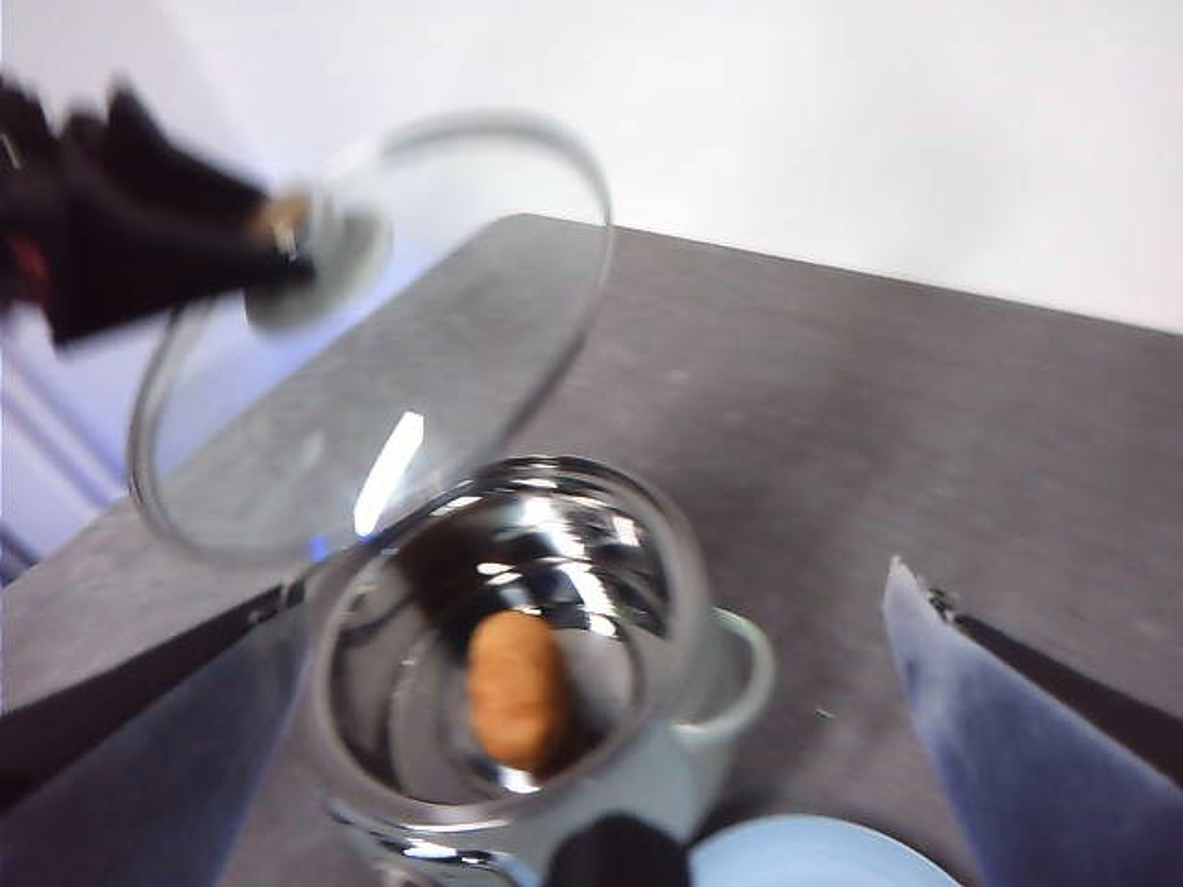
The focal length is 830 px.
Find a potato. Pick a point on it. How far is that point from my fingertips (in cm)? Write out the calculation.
Where the fingertips would meet: at (605, 601), depth ≈ 13.4 cm
Potato: at (514, 690), depth ≈ 45.9 cm
Forward = object depth − fingertip depth = 45.9 − 13.4 = 32.5 cm
Right of the fingertips ≈ -5.0 cm
Down from the fingertips ≈ 11.2 cm
Distance = √(forward² + right² + down²) = √(32.5² + (-5.0)² + 11.2²) = 34.7 cm
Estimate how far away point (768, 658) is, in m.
0.420
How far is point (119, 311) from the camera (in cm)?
30.0
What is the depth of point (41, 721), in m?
0.083
